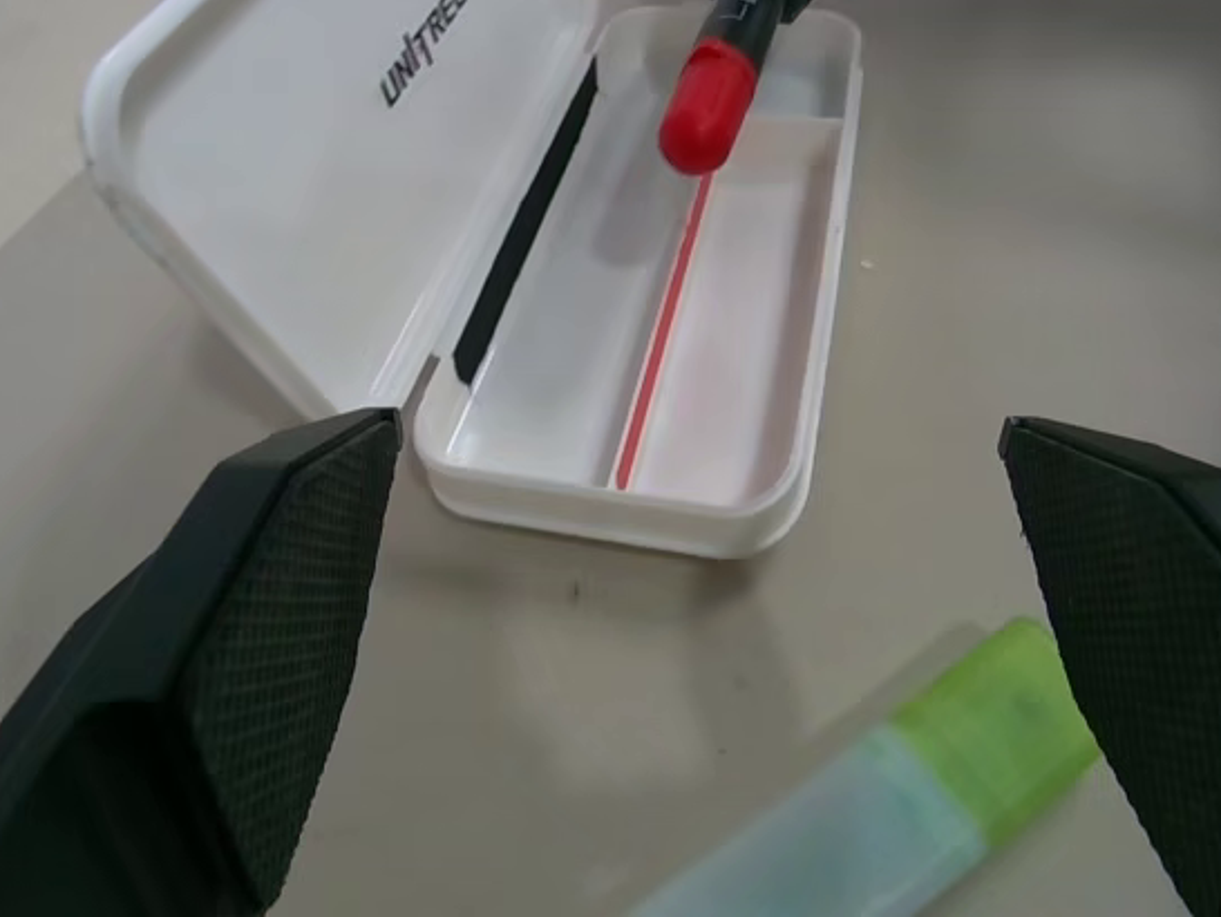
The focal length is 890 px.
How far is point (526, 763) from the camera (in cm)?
16.9
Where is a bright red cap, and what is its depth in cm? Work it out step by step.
Pixel: (714, 95)
Endpoints: (674, 95), (740, 122)
Apparent span = sqrt((740 - 674)**2 + (122 - 95)**2) = 71 px
Physical span ~ 1.6 cm
Depth = focal length * physical span / apparent span = 890 * 1.6 / 71 = 20.1 cm
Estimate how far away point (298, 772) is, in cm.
7.3
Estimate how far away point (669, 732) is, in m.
0.17
